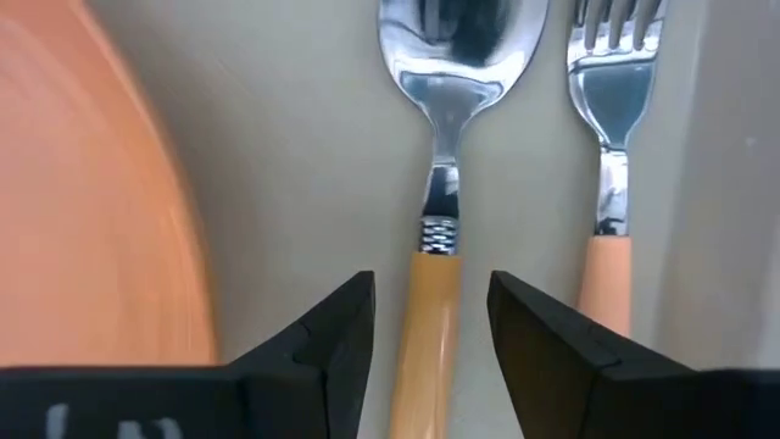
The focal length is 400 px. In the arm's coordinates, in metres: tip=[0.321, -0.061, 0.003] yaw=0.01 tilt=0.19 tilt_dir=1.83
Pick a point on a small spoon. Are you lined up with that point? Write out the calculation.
Small spoon: at (441, 183)
Where the gripper would land: (426, 282)
Offset right in the image ≈ 0.004 m
Offset up in the image ≈ 0.028 m
Image right, in the arm's axes = (cos(yaw), sin(yaw)) = (cos(0.01), sin(0.01)) = (1.000, 0.010)
Image up, in the arm's axes = (-sin(yaw), cos(yaw)) = (-0.010, 1.000)
Move = offset right × image right + offset up × image up = 0.004 × (1.000, 0.010) + 0.028 × (-0.010, 1.000) = (0.004, 0.028) m
Target = tip + move = (0.321, -0.061) + (0.004, 0.028) = (0.325, -0.033) m
Length of the move = √(0.004² + 0.028²) = 0.028 m
Lined up (within 0.02 m)? 0.028 ≥ 0.02, so no
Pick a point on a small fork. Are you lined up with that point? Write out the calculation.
Small fork: at (606, 159)
Where the gripper would land: (426, 282)
Offset right in the image ≈ 0.051 m
Offset up in the image ≈ 0.035 m
Image right, in the arm's axes = (cos(yaw), sin(yaw)) = (cos(0.01), sin(0.01)) = (1.000, 0.010)
Image up, in the arm's axes = (-sin(yaw), cos(yaw)) = (-0.010, 1.000)
Move = offset right × image right + offset up × image up = 0.051 × (1.000, 0.010) + 0.035 × (-0.010, 1.000) = (0.051, 0.036) m
Target = tip + move = (0.321, -0.061) + (0.051, 0.036) = (0.372, -0.025) m
Length of the move = √(0.051² + 0.036²) = 0.062 m
Lined up (within 0.02 m)? 0.062 ≥ 0.02, so no
